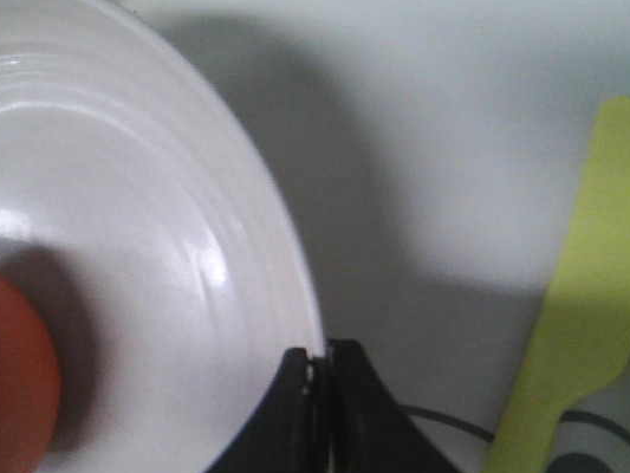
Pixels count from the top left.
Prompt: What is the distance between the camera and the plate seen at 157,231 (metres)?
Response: 0.158 metres

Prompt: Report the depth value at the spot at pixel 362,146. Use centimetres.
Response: 17.7 centimetres

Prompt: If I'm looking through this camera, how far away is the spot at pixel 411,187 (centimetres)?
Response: 16.9 centimetres

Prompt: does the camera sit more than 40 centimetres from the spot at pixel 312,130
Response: no

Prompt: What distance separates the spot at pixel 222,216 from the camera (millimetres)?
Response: 145 millimetres

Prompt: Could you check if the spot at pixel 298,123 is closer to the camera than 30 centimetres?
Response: yes

